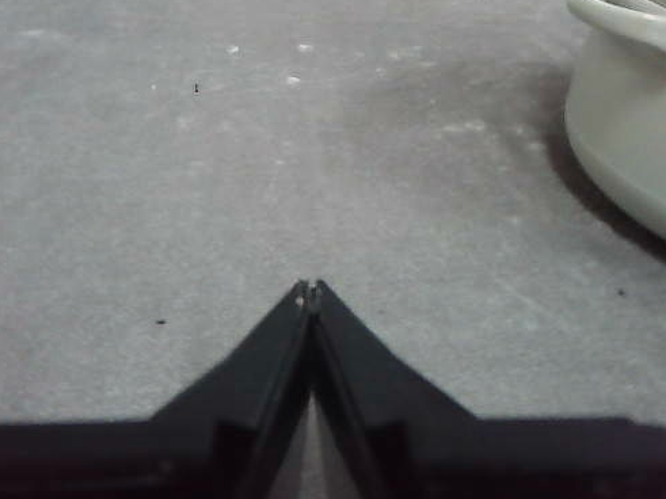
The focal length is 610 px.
Relative to the gripper's current aim, how far over and up or down is the pot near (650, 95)?
(a) 158 millimetres to the right / 5 millimetres up
(b) 158 millimetres to the left / 5 millimetres up
(a) 158 millimetres to the right / 5 millimetres up
Forward gap along the gripper's axis between gripper tips and the pot?
(a) 38 millimetres
(b) 82 millimetres
(c) 180 millimetres
(c) 180 millimetres
